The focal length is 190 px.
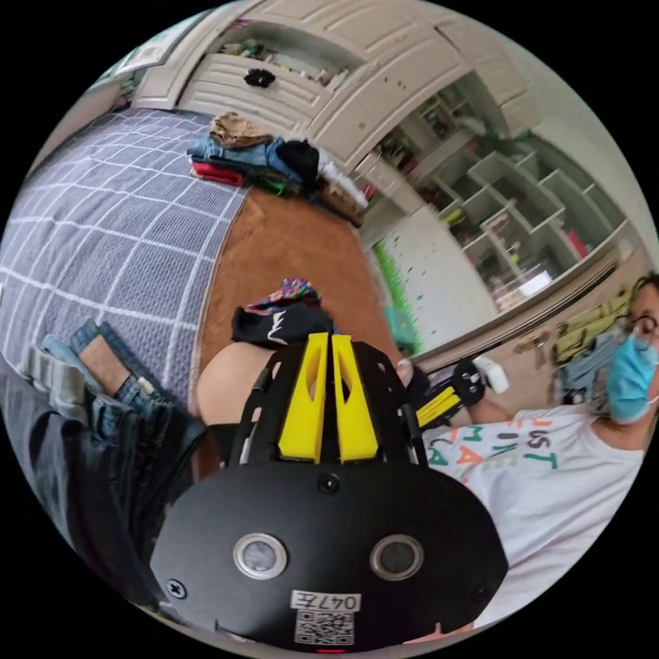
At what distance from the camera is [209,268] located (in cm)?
65.2

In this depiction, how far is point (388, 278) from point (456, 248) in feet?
3.771

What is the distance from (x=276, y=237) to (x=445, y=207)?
283.1 cm

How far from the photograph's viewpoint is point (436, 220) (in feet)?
7.697

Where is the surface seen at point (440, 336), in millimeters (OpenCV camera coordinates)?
(1402, 19, 2254)

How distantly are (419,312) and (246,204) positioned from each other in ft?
7.810

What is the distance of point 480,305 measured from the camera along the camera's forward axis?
187.0cm

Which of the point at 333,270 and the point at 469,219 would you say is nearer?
the point at 333,270

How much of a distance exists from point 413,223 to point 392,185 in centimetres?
76.0

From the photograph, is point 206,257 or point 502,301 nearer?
point 206,257

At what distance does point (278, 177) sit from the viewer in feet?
3.543

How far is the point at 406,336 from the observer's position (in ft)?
6.845

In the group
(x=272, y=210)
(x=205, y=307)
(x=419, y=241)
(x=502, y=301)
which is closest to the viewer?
(x=205, y=307)

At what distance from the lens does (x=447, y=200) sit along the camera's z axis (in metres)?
2.427

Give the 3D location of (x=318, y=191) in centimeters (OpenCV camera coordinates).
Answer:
(-10.9, -118.2, 133.6)

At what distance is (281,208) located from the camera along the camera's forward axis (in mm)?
1125

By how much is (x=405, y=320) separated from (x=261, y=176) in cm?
208.2

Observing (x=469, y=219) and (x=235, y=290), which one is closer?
(x=235, y=290)

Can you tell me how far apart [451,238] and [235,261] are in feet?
8.913

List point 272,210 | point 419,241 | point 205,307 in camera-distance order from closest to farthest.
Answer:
1. point 205,307
2. point 272,210
3. point 419,241

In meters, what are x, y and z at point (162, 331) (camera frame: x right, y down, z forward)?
(-0.524, -0.010, 0.461)

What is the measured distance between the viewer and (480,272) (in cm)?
196.8

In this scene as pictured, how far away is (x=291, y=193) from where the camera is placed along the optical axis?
1275mm
